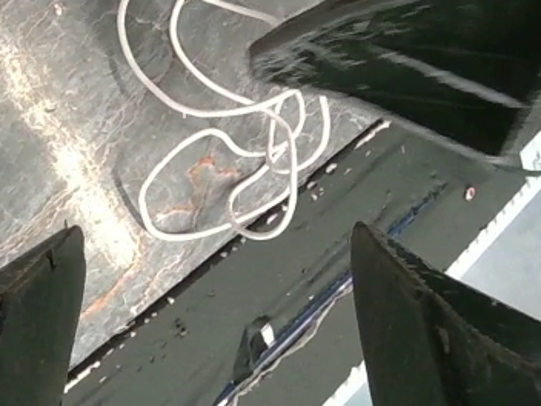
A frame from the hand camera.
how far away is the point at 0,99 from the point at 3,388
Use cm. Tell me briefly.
It comes to 13.7 centimeters.
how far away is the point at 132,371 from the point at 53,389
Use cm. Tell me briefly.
It comes to 14.2 centimeters.
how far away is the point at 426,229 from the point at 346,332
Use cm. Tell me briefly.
It comes to 7.9 centimeters.
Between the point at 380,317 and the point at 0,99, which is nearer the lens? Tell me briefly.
The point at 380,317, it seems.
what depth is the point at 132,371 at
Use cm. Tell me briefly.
Depth: 25.8 centimeters.
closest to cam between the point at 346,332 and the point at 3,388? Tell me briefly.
The point at 3,388 is the nearer one.
